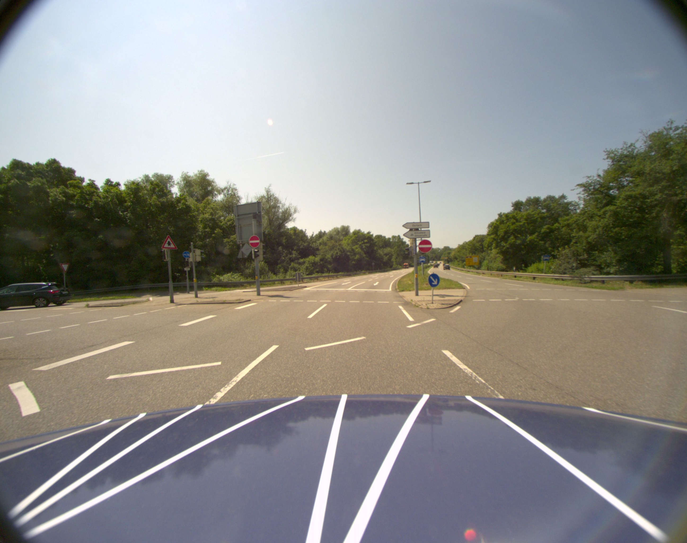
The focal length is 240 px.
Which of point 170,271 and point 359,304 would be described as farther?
point 170,271

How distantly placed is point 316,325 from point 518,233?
36.5 m

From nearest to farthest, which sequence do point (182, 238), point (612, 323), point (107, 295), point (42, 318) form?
point (612, 323) < point (42, 318) < point (107, 295) < point (182, 238)

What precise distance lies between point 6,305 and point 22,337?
1291 centimetres

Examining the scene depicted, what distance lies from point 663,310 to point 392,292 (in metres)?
11.9

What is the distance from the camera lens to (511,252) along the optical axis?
35.7 meters

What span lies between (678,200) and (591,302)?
11.4m

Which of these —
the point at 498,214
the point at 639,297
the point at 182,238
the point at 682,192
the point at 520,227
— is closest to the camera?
the point at 639,297

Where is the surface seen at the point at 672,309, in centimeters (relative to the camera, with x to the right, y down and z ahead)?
(1207, 129, 890)

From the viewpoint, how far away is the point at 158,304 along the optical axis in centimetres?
1368

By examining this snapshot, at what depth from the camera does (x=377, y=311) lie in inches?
379

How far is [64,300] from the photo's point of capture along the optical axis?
15.3m

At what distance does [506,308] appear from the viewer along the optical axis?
378 inches

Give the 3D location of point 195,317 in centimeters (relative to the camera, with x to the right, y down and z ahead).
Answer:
(-547, 160, 885)

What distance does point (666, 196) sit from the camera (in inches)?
588

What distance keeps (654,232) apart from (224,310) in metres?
26.0

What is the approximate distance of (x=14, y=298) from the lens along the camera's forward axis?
14.2m

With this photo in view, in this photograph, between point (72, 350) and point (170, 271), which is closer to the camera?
point (72, 350)

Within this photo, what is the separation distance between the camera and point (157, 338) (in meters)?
6.14

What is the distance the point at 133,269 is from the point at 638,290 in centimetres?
4061

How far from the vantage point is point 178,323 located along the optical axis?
314 inches

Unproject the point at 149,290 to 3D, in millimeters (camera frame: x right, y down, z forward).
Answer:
(-19278, 1655, 23793)

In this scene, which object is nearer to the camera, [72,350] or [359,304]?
[72,350]
